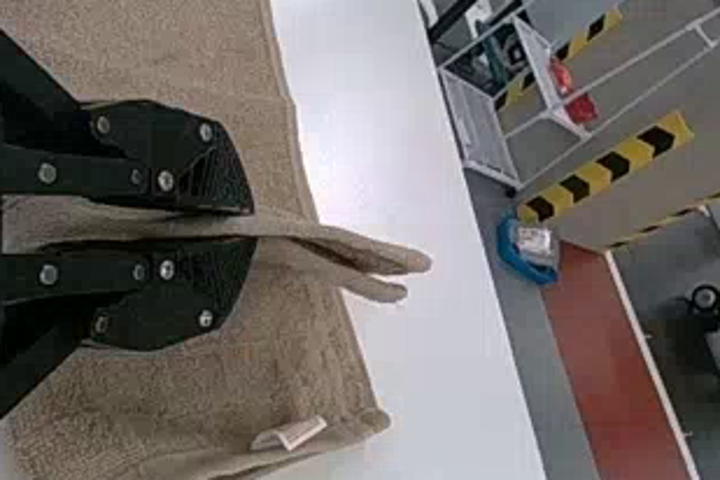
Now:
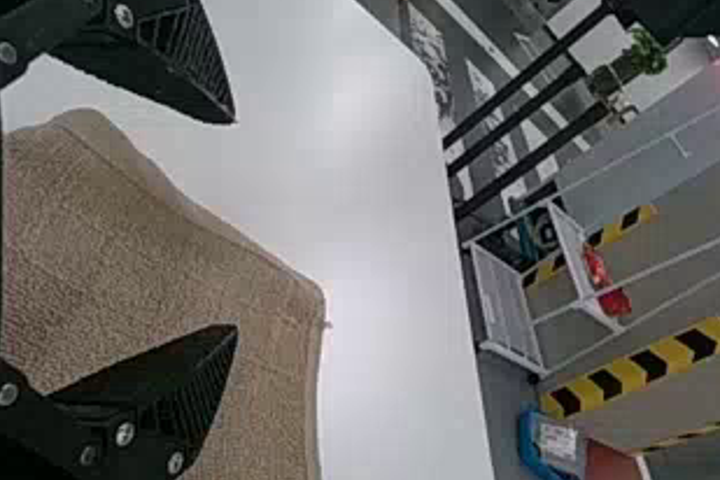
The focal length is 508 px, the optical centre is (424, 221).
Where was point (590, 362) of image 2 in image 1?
[560, 170]
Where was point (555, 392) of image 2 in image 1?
[530, 202]
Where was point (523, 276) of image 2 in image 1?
[494, 99]
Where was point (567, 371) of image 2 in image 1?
[540, 181]
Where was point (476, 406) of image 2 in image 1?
[447, 134]
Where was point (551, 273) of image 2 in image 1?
[520, 93]
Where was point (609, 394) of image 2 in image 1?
[578, 197]
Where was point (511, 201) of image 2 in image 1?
[478, 25]
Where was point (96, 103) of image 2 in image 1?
out of view
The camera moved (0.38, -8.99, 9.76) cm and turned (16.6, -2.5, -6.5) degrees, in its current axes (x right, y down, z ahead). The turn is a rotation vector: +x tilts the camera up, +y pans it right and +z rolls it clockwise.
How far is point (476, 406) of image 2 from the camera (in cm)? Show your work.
Same point in image 1: (447, 134)
Lens distortion: small
Corrected for the turn = (447, 134) rotated by (-16.6, 2.5, 6.5) degrees = (470, 286)
Disparity in y = 286 − 406 = -120 px
Pixels from centre = 286 − 221 = 65 px
Depth = (focal length × move down − pixels from centre × move ahead) ÷ disparity = (508 × (-8.99) − 65 × 9.76) ÷ (-120) = (-4566.92 − 634.4) ÷ (-120) = -5201.32 ÷ (-120) = 43.3 cm
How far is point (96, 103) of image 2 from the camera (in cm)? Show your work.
Same point in image 1: out of view, so can't triangulate
Depth by eye ≈ 31.8 cm
